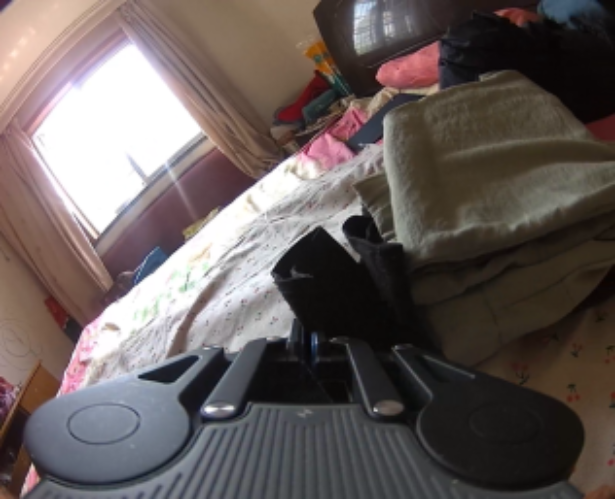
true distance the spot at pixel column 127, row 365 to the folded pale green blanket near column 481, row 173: 66 cm
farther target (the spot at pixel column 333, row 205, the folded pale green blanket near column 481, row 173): The spot at pixel column 333, row 205
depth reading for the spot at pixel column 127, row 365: 49 cm
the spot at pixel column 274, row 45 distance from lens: 165 cm
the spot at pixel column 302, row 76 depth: 173 cm
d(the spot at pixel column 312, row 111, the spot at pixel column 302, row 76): 51 cm
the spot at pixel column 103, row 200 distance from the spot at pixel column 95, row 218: 18 cm
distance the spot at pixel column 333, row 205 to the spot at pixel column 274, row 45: 188 cm
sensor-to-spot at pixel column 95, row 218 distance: 204 cm
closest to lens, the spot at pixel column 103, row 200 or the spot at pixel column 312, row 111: The spot at pixel column 312, row 111
